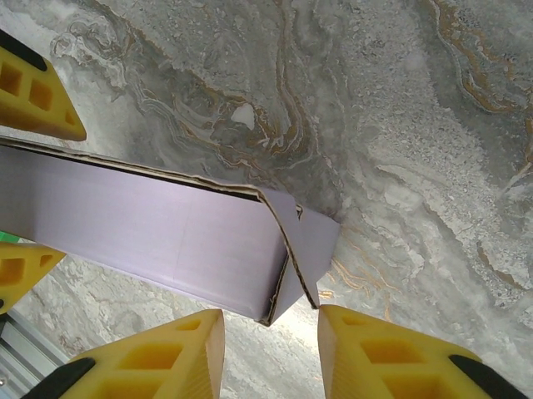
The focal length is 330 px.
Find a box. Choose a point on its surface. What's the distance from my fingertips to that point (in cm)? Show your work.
Where the fingertips would meet: at (271, 322), depth: about 9.3 cm
Box: at (236, 247), depth: about 11.0 cm
Forward = object depth - fingertip depth = 11.0 - 9.3 = 1.7 cm
Right of the fingertips: about -1.2 cm
Down from the fingertips: about -1.9 cm
Distance = sqrt(forward^2 + right^2 + down^2) = sqrt(1.7^2 + (-1.2)^2 + (-1.9)^2) = 2.8 cm
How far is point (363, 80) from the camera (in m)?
0.23
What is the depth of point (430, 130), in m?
0.22
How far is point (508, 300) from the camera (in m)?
0.20
